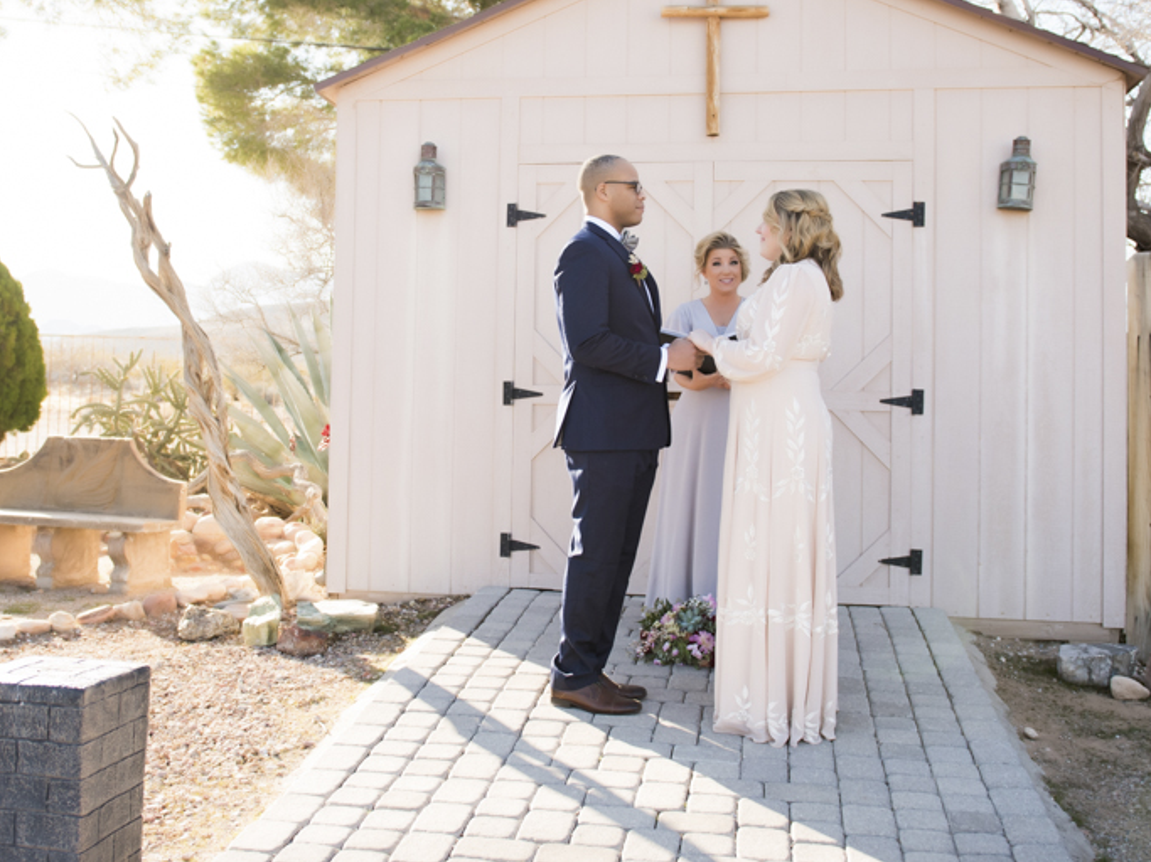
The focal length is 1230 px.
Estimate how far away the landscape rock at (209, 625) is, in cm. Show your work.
Opposite edges: (176, 623), (241, 623)
Actual size: about 32.9 cm
Size in pixels = 241 - 176 = 65 px
Depth = focal length * actual size / size in pixels = 1230 * 32.9 / 65 = 622.6 cm
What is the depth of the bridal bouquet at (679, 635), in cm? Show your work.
Opposite edges: (634, 645), (715, 645)
Actual size: about 34.1 cm
Size in pixels = 715 - 634 = 81 px
Depth = focal length * actual size / size in pixels = 1230 * 34.1 / 81 = 517.8 cm
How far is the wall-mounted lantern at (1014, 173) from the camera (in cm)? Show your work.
Opposite edges: (1021, 137), (1013, 210)
Actual size: about 36.6 cm
Size in pixels = sqrt((1021 - 1013)^2 + (210 - 137)^2) = 73 px
Depth = focal length * actual size / size in pixels = 1230 * 36.6 / 73 = 616.7 cm
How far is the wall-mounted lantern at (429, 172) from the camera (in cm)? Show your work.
Opposite edges: (429, 142), (430, 208)
Actual size: about 35.9 cm
Size in pixels = sqrt((430 - 429)^2 + (208 - 142)^2) = 66 px
Depth = focal length * actual size / size in pixels = 1230 * 35.9 / 66 = 669.0 cm
